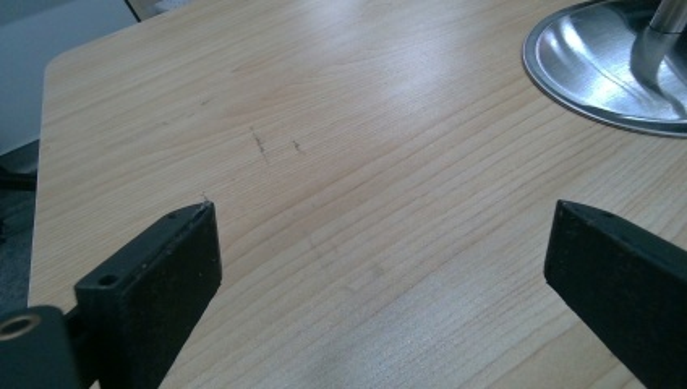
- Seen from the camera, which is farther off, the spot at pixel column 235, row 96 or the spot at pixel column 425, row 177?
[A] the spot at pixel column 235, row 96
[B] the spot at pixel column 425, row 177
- [A] the spot at pixel column 235, row 96
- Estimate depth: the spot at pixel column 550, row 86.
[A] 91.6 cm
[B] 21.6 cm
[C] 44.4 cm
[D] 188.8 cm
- [B] 21.6 cm
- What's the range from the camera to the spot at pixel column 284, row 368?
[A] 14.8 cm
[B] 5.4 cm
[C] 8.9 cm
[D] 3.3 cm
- [A] 14.8 cm
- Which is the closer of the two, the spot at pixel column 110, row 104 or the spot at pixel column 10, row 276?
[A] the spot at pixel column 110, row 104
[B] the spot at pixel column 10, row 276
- [A] the spot at pixel column 110, row 104
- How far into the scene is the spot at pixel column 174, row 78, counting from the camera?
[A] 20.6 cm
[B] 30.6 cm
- [B] 30.6 cm
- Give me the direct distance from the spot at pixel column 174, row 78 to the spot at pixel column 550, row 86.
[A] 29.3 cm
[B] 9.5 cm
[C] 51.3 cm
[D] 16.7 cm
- [A] 29.3 cm
